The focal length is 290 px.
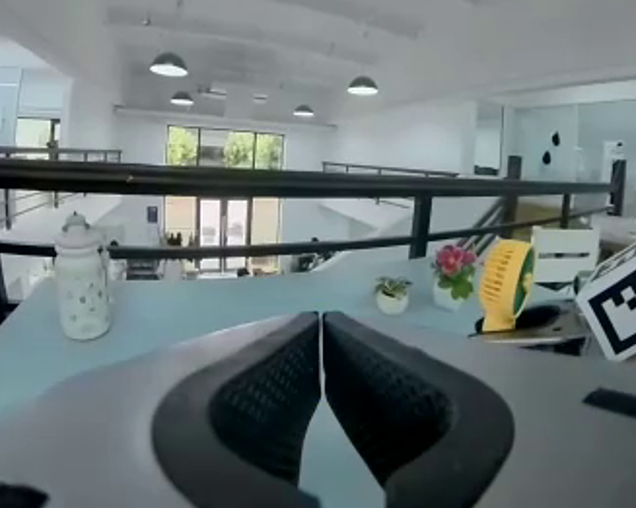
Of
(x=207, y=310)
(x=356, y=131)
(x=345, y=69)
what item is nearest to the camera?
(x=207, y=310)

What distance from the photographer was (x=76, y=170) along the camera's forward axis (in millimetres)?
583

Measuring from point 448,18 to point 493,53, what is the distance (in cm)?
107.5

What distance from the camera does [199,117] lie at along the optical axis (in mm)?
5190

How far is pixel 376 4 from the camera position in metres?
3.306

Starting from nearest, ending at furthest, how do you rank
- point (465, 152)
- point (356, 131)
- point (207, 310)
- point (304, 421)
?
1. point (304, 421)
2. point (207, 310)
3. point (465, 152)
4. point (356, 131)

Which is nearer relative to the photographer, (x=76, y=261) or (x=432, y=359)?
(x=432, y=359)

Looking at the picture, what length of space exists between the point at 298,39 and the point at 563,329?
535.5 cm

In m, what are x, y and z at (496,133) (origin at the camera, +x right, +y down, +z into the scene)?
(3.217, -1.975, 4.438)

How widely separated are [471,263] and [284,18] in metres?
4.788

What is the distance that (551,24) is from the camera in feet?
7.734

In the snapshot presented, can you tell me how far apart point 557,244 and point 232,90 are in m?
5.854

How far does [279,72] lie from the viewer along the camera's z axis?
5.011 metres

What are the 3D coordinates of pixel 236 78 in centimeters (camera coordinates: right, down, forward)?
(-165.7, -339.3, 498.3)

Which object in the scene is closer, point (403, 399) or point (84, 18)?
point (403, 399)

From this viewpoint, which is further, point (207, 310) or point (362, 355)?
point (207, 310)

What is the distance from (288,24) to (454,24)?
2.754 meters

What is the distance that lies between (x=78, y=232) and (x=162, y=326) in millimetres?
209

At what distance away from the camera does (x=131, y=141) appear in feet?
15.688

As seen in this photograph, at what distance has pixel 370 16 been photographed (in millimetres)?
3567

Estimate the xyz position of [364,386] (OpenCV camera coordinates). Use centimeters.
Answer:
(1.5, 4.3, 9.5)

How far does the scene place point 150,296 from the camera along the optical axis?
0.574 meters

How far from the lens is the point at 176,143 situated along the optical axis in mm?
5151
